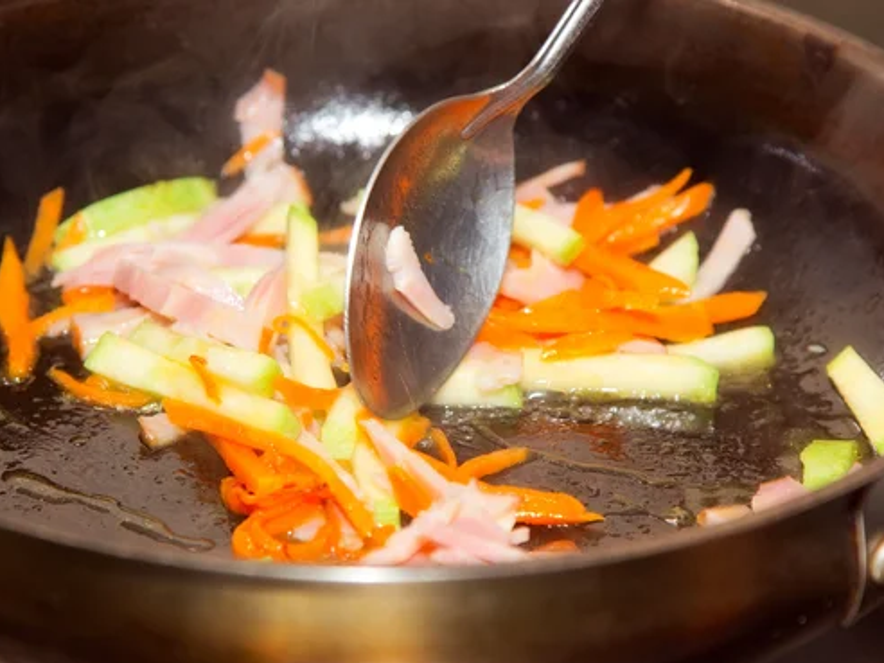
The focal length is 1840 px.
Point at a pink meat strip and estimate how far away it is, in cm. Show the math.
Location: (166, 256)
Endpoints: (54, 277), (281, 250)
Span in pixels = sqrt((281 - 54)^2 + (277 - 250)^2) = 229 px
Real span ≈ 5.1 cm
Depth = focal length * real span / span in pixels = 1840 * 5.1 / 229 = 41.0 cm
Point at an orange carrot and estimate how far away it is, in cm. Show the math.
Location: (277, 446)
Endpoints: (166, 399), (374, 523)
Span in pixels = sqrt((374 - 166)^2 + (523 - 399)^2) = 242 px
Real span ≈ 4.7 cm
Depth = focal length * real span / span in pixels = 1840 * 4.7 / 242 = 35.7 cm
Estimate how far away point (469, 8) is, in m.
0.433
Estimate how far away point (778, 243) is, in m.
0.420
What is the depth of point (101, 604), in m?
0.282
